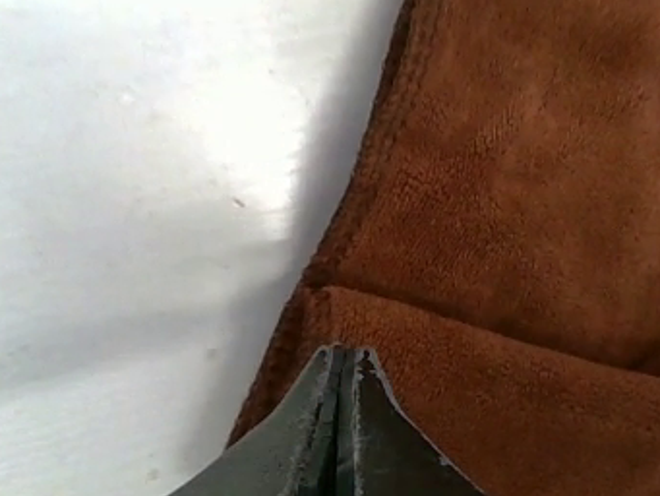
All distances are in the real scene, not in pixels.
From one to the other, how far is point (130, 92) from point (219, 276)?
0.049m

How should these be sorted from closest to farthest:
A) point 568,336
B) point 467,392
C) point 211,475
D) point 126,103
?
point 211,475
point 126,103
point 467,392
point 568,336

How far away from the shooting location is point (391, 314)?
0.186 m

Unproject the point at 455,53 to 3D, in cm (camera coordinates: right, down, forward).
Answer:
(3.0, -4.6, 17.8)

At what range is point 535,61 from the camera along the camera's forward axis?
186mm

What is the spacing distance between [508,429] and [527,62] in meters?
0.097

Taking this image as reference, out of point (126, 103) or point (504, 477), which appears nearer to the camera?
point (126, 103)

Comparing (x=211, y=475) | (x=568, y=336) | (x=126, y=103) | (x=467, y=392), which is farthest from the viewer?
(x=568, y=336)

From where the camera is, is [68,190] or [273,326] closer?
[68,190]

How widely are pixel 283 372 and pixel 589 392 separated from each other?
0.086 metres

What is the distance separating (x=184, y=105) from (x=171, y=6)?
0.87 inches

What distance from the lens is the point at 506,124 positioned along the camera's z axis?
18.8 centimetres

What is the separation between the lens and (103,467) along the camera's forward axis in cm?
19.9

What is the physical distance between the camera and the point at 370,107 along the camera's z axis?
0.189 m

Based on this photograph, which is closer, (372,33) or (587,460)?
(372,33)

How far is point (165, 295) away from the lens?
18.9 cm

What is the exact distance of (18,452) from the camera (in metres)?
0.192

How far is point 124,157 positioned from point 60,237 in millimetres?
23

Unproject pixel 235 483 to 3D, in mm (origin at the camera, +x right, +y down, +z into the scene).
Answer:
(-10, 26, 84)

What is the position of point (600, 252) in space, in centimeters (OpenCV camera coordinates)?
(7.8, 0.1, 21.0)

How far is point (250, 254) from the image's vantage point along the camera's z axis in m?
0.192

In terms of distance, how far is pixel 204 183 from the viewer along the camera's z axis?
18.3 cm

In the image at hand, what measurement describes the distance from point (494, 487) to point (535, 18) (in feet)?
0.417
